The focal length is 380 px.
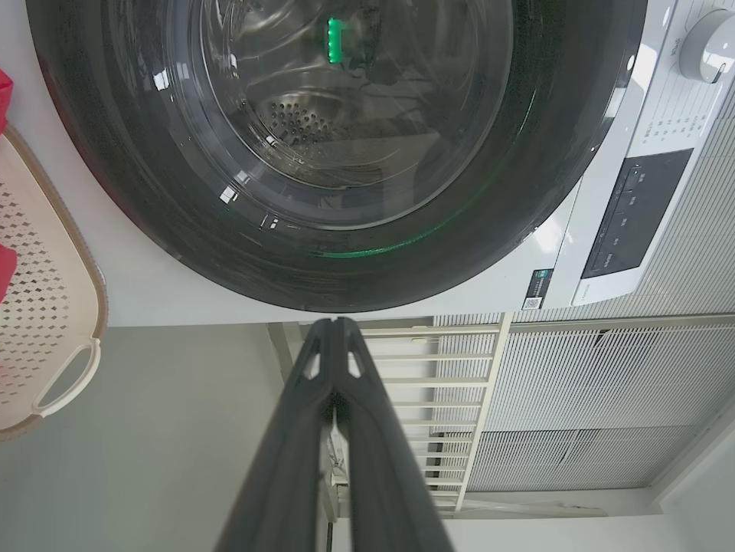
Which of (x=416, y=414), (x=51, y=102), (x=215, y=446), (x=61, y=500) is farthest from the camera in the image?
(x=416, y=414)

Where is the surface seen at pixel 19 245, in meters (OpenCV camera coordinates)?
(-0.431, -0.039, 0.420)

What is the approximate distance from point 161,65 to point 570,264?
1.647ft

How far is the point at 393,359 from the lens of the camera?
2.00 m

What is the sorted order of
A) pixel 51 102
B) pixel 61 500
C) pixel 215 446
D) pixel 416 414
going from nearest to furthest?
pixel 51 102 < pixel 61 500 < pixel 215 446 < pixel 416 414

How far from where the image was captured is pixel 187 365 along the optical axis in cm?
93.8

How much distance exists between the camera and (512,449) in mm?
2545

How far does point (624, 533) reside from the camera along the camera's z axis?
247.1 centimetres

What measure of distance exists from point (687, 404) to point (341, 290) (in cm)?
273.3

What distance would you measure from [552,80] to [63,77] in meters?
0.41

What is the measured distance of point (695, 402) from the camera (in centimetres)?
223.2

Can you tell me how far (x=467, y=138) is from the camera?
0.38m

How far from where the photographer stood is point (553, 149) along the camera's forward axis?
341mm

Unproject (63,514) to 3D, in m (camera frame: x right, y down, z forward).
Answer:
(-0.471, 0.371, 0.506)

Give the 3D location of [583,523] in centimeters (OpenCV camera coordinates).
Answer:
(150.6, 172.2, 257.3)

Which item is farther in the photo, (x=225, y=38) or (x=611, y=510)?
(x=611, y=510)

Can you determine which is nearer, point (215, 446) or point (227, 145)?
point (227, 145)

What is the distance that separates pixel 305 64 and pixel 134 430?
2.425 feet

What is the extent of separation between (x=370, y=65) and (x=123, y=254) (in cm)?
37.3

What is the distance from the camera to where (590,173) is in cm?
41.2

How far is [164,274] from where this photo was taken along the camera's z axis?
476 mm

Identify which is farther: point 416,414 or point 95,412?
point 416,414

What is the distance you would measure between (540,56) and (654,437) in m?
2.97
